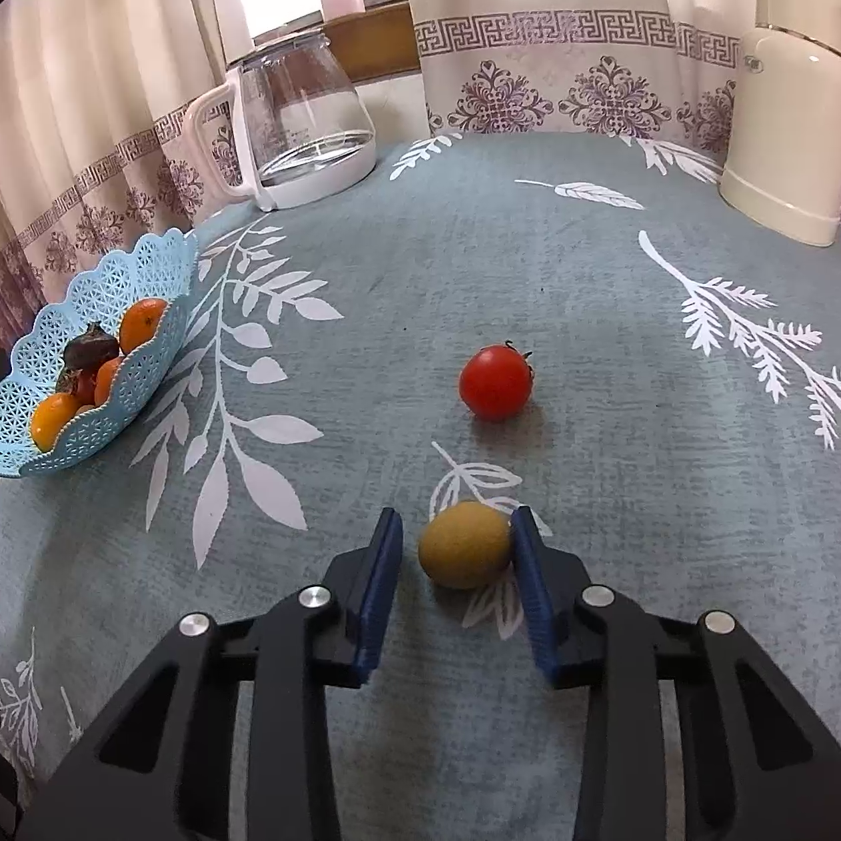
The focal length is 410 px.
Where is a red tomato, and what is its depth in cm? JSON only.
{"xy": [494, 382], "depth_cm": 14.7}
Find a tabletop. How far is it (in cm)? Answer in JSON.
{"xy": [593, 294], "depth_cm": 19.9}
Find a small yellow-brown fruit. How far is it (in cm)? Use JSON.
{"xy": [466, 554], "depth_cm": 10.9}
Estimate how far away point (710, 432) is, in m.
0.14
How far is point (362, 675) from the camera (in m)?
0.06
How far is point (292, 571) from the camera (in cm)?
12.9
